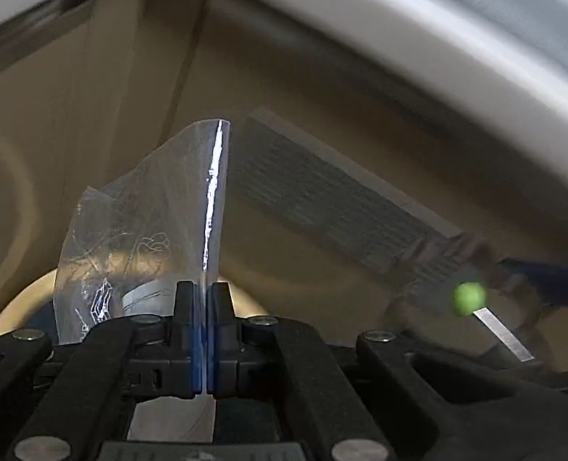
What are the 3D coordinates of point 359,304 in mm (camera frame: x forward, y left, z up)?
(495, -70, -68)

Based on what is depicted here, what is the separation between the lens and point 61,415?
2.65 inches

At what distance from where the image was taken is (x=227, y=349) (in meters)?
0.11

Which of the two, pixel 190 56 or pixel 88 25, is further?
pixel 190 56

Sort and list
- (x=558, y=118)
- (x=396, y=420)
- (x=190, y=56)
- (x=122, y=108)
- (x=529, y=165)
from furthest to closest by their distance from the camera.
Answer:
1. (x=122, y=108)
2. (x=190, y=56)
3. (x=529, y=165)
4. (x=558, y=118)
5. (x=396, y=420)

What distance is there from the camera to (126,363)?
0.09m

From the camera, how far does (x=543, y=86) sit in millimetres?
301

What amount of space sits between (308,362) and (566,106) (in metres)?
0.29

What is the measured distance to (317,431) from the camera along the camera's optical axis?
0.07 metres

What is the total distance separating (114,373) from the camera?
0.08 meters

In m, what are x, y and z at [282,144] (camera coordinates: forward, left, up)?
(0.408, 0.001, 0.065)

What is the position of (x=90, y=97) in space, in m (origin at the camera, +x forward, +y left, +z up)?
(0.374, 0.143, 0.098)

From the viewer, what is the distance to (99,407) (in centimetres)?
7.1

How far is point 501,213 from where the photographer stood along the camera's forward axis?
0.37 meters

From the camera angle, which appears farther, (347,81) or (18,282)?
(18,282)

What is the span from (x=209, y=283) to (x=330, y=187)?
285 mm

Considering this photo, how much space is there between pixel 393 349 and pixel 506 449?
0.111 feet

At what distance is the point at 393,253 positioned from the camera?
1.440 feet

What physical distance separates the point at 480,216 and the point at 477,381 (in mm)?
322

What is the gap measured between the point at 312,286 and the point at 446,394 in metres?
0.42

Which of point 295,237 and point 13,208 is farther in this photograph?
point 295,237

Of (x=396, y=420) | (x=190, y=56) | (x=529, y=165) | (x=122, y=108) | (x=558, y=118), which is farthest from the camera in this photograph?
(x=122, y=108)

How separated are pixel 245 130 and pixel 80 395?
1.164ft
